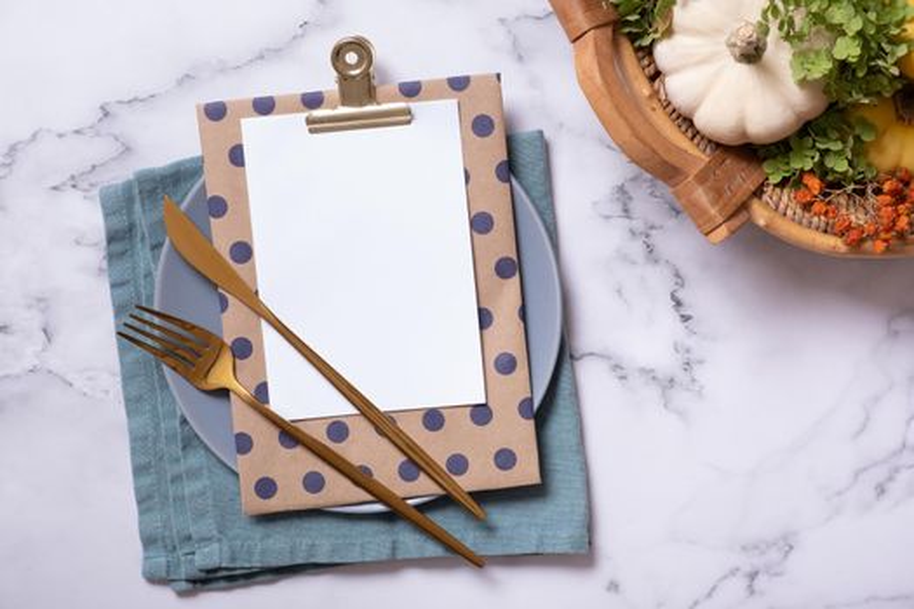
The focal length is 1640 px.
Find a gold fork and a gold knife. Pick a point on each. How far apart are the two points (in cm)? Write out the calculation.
Gold fork: pixel (221, 374), depth: about 84.8 cm
Gold knife: pixel (251, 300), depth: about 84.4 cm
Offset across the image: about 4.2 cm
Depth offset = 84.8 - 84.4 = 0.4 cm
Distance = sqrt(offset across the image^2 + depth offset^2) = sqrt(4.2^2 + 0.4^2) = 4.2 cm
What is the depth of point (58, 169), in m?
0.882
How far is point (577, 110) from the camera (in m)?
0.875
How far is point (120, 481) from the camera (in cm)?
88.7
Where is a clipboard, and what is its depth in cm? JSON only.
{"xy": [497, 284], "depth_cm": 84.7}
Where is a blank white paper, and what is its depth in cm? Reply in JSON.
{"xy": [364, 261], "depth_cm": 85.0}
